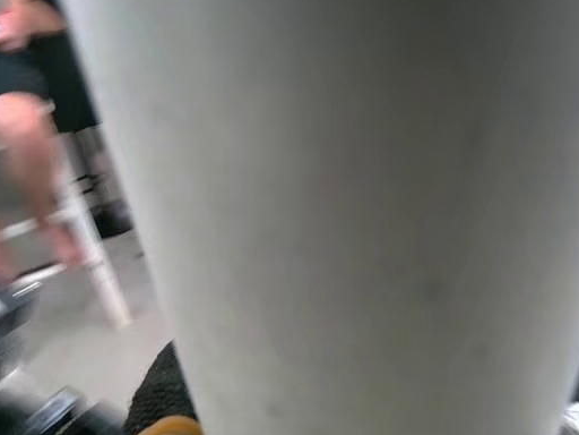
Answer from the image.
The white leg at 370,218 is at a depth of 0.044 m.
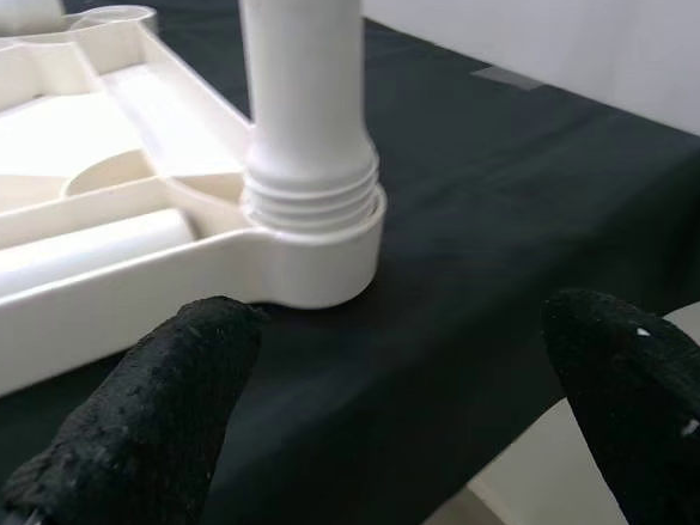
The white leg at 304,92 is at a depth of 0.169 m.
